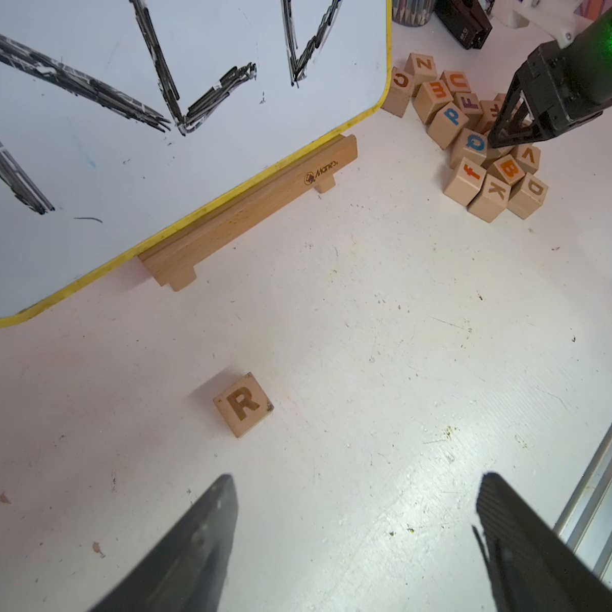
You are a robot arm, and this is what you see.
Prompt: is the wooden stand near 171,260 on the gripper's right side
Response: No.

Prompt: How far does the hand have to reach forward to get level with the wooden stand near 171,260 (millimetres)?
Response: 154 millimetres.

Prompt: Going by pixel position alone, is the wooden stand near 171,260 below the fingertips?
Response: No.

